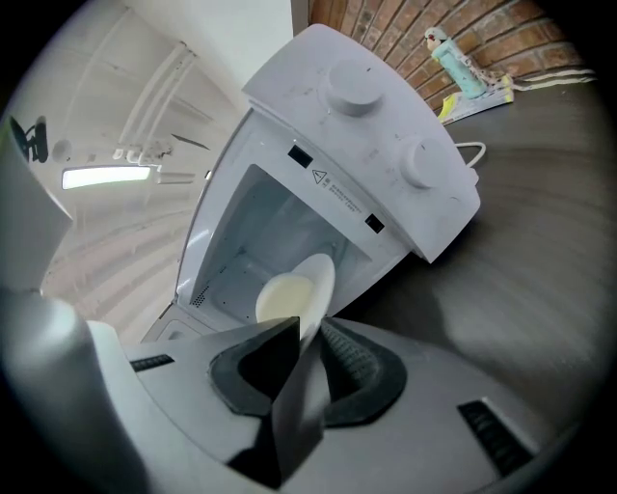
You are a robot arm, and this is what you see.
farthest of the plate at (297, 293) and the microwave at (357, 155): plate
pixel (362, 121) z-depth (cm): 8
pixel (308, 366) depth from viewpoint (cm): 20
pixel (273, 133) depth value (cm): 11
